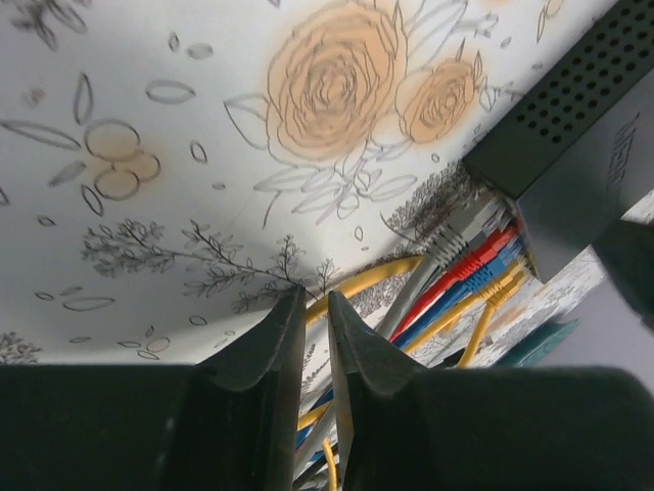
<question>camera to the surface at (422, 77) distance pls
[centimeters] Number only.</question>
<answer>10.9</answer>
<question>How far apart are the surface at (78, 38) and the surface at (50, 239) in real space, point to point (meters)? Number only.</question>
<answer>0.041</answer>
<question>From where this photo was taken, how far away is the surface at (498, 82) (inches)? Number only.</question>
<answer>5.0</answer>
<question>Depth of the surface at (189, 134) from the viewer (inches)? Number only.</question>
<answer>3.3</answer>
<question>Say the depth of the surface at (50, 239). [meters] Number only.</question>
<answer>0.083</answer>
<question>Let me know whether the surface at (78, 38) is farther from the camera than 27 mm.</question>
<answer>yes</answer>
